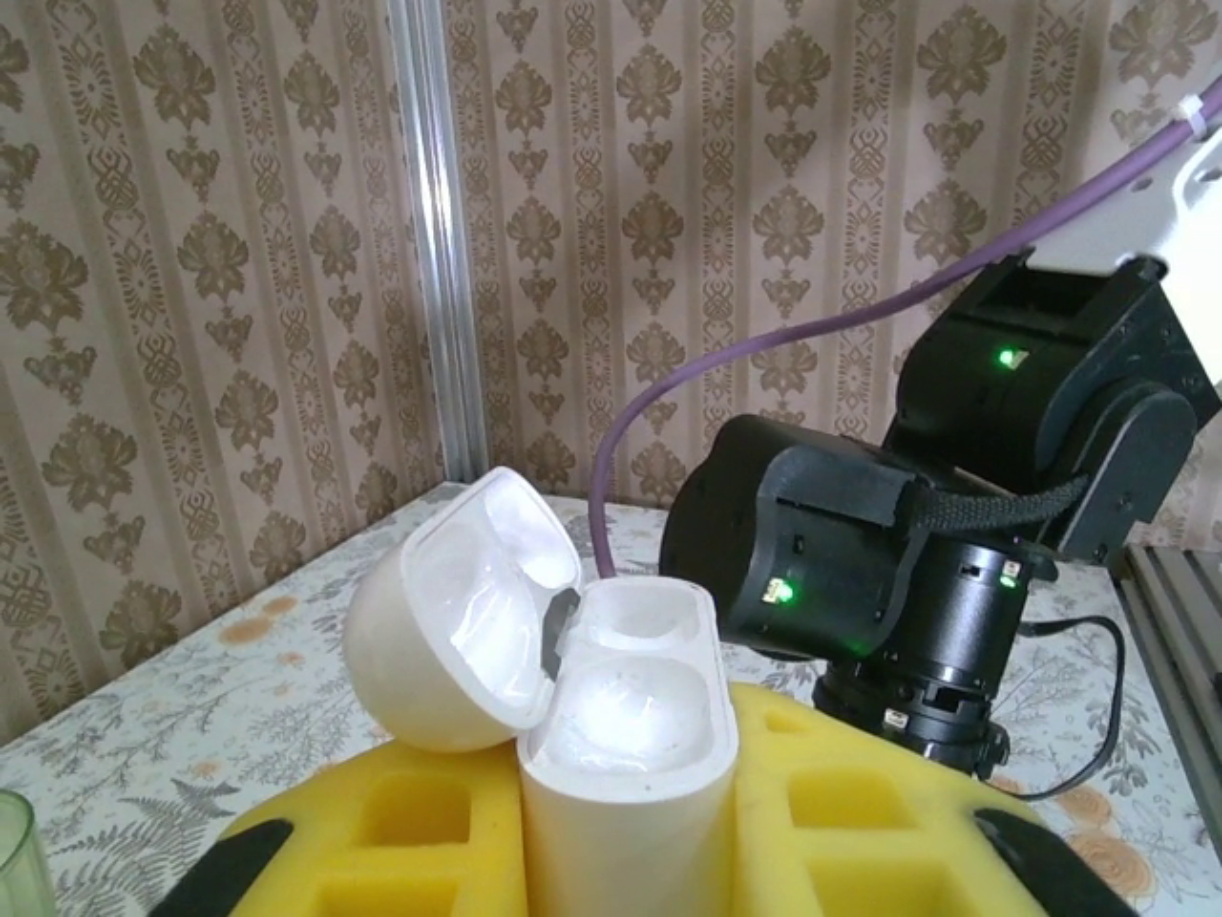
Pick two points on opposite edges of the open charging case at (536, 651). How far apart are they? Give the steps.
Real span: about 4.4 cm
Edges: (429, 520), (725, 881)
Span in the image = sqrt((725 - 429)^2 + (881 - 520)^2) = 467 px
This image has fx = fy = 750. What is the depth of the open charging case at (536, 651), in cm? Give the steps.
Depth = focal length * real span / span in the image = 750 * 4.4 / 467 = 7.1 cm
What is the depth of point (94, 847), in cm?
41.0
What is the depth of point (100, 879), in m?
0.39
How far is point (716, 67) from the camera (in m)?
0.70
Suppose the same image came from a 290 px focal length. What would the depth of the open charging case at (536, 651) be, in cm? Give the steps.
Depth = focal length * real span / span in the image = 290 * 4.4 / 467 = 2.7 cm
